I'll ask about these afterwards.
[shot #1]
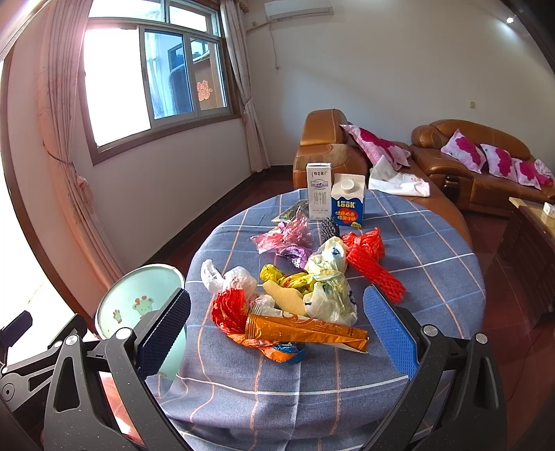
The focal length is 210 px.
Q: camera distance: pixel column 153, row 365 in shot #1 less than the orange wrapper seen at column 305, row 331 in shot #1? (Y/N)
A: Y
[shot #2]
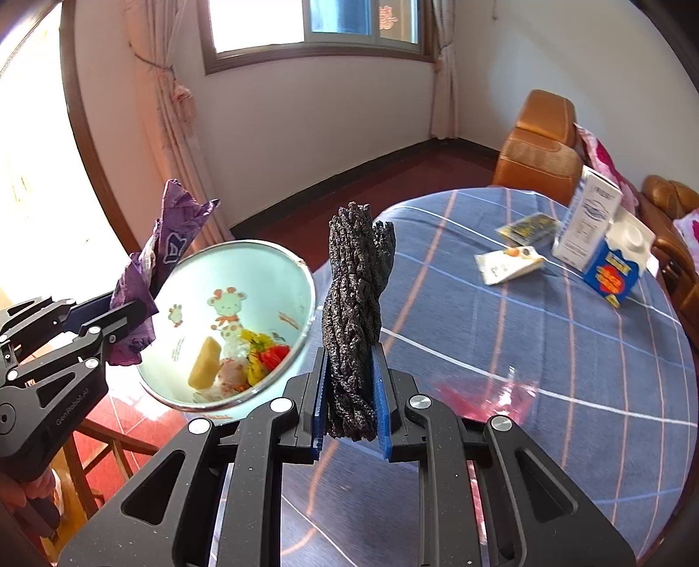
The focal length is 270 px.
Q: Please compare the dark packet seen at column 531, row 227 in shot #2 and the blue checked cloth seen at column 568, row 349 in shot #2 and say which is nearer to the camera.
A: the blue checked cloth
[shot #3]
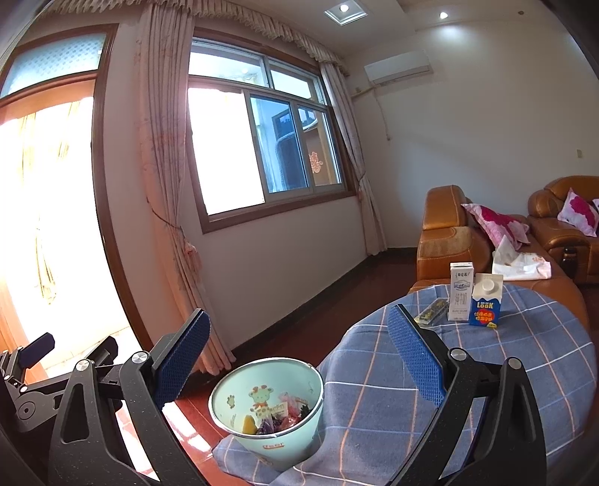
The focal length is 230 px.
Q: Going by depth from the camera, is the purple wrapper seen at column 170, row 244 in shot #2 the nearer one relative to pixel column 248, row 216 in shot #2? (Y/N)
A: Y
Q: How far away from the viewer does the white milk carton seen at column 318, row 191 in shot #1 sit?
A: 47 cm
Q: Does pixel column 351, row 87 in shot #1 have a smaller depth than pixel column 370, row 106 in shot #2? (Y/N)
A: N
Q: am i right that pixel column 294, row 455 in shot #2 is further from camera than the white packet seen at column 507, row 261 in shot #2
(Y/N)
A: N
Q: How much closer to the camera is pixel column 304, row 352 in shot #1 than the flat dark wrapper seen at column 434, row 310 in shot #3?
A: 25 cm
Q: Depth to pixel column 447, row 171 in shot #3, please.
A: 208 cm
